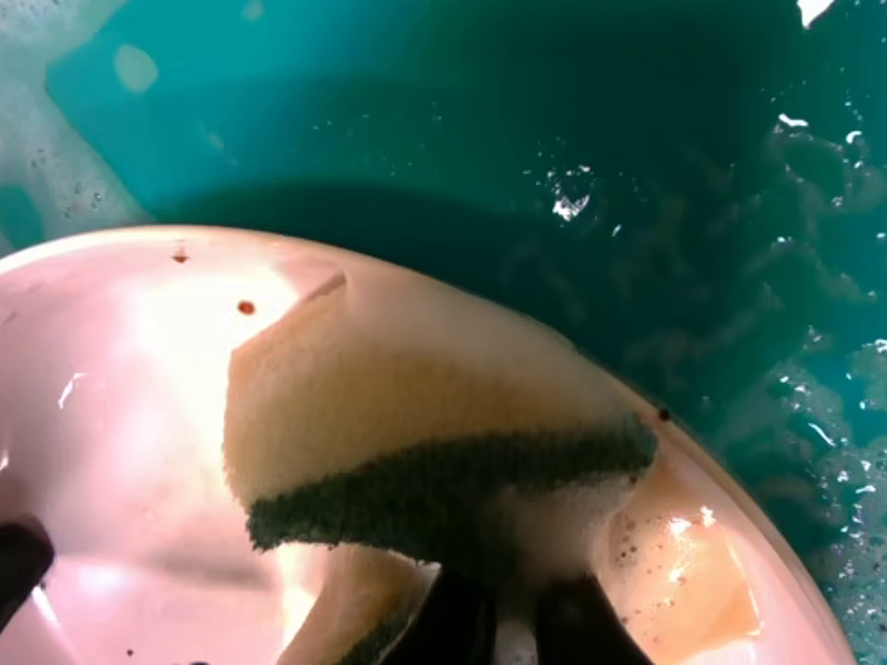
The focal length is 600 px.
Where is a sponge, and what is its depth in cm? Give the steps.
Pixel: (435, 442)
Edges: (420, 560), (459, 293)
Apparent span = sqrt((459 - 420)^2 + (560 - 293)^2) = 270 px
True span: about 3.4 cm
Distance from the camera = focal length * true span / apparent span = 600 * 3.4 / 270 = 7.6 cm
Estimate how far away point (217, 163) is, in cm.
9.2
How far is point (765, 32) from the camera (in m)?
0.071
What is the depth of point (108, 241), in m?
0.089
